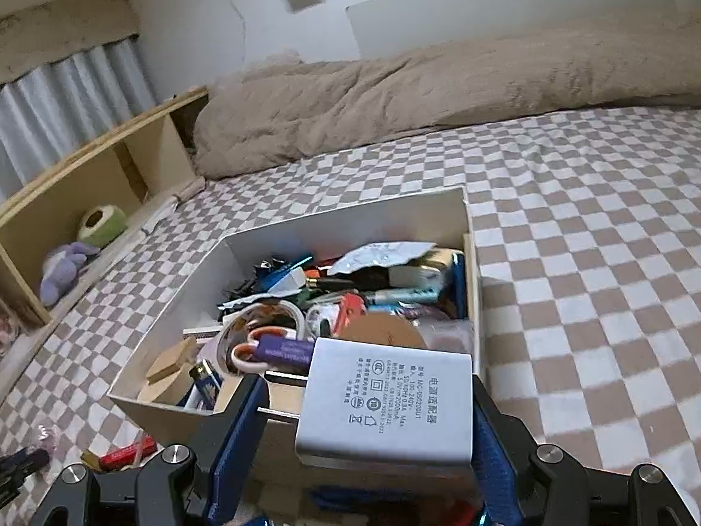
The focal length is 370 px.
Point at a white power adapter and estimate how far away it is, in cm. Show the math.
Location: (390, 402)
Opposite edges: (303, 394), (472, 414)
Span in pixels = sqrt((472 - 303)**2 + (414 - 394)**2) = 170 px
True span ~ 4.6 cm
Depth = focal length * true span / span in pixels = 370 * 4.6 / 170 = 10.0 cm
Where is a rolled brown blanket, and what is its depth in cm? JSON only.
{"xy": [480, 84], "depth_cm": 79.1}
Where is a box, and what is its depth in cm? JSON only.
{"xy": [216, 270], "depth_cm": 43.5}
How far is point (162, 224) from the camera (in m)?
0.908
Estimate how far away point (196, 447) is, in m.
0.077
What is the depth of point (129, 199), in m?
1.112
